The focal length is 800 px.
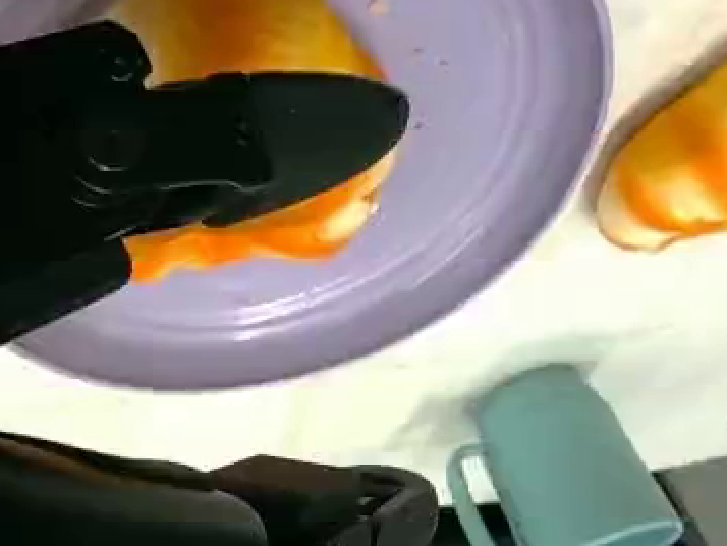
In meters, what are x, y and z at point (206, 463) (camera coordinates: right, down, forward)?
(-0.080, 0.097, 0.395)

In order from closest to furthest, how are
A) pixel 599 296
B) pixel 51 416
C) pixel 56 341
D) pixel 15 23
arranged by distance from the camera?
pixel 15 23, pixel 56 341, pixel 51 416, pixel 599 296

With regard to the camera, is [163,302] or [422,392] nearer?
[163,302]

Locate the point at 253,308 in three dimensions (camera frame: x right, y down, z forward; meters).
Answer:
(-0.040, 0.013, 0.287)

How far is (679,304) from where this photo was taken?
1.341ft

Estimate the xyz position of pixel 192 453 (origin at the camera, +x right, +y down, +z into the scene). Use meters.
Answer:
(-0.084, 0.089, 0.382)

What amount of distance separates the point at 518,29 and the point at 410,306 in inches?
4.34

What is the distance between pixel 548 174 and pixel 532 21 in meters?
0.055

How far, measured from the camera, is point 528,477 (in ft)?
1.294

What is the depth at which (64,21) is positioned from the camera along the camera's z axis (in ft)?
0.581

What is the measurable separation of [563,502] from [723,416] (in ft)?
0.773

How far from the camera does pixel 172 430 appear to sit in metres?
0.361

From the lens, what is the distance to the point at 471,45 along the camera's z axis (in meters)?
0.232

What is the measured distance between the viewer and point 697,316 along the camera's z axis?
0.425 metres

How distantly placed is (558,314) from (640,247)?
0.072 m

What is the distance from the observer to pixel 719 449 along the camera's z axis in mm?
614

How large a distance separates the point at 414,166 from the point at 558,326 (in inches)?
6.27

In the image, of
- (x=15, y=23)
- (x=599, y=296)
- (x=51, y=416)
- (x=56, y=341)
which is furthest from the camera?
(x=599, y=296)

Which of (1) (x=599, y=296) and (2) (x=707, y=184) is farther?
(1) (x=599, y=296)

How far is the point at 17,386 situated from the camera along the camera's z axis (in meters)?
0.297

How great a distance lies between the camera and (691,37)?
0.880 ft

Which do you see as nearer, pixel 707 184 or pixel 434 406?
pixel 707 184

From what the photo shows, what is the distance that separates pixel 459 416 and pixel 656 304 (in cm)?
11.5
